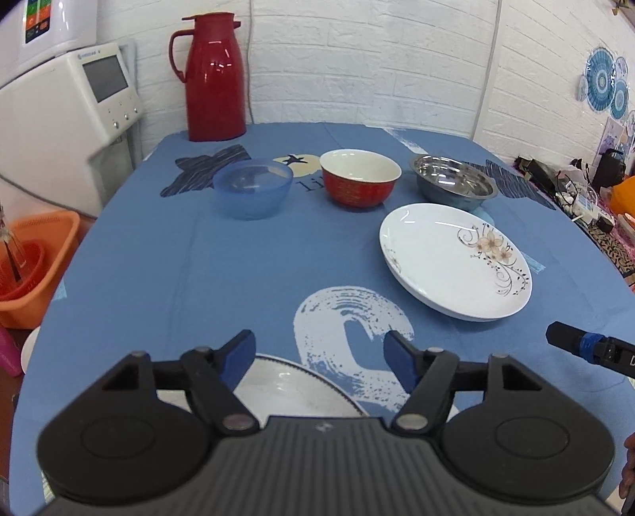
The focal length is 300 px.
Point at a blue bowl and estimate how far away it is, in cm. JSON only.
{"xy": [245, 197], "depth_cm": 31.9}
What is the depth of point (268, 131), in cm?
63.1
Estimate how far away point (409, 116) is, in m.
0.741
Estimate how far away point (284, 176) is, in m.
0.372
